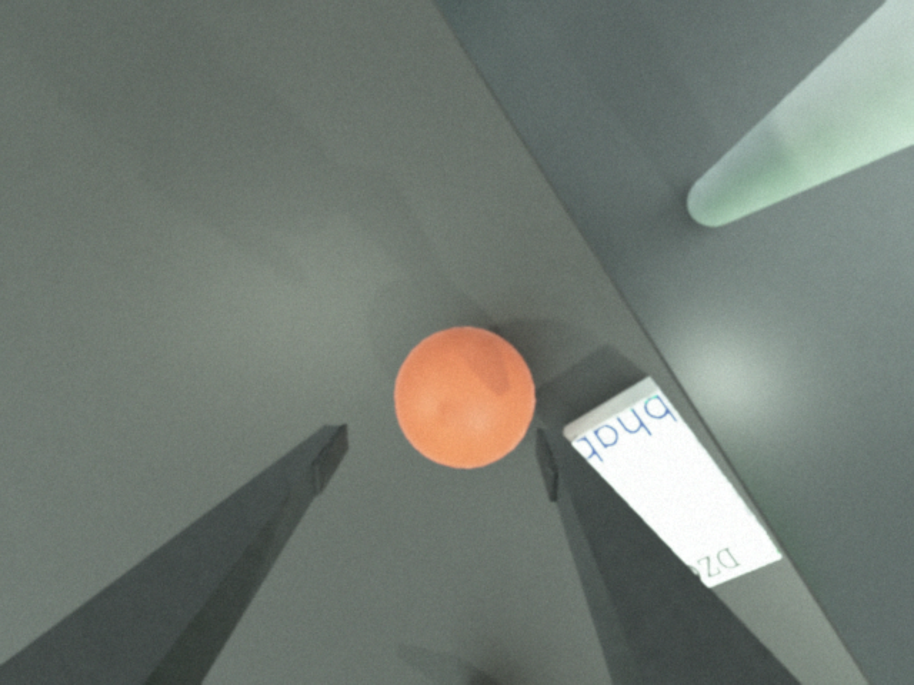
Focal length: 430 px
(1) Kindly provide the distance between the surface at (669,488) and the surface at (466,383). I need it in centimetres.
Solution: ~10 centimeters
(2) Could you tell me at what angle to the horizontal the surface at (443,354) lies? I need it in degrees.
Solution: ~48°
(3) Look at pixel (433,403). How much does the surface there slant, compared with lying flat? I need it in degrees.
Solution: ~10°
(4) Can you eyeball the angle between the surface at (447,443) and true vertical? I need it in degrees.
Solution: ~68°
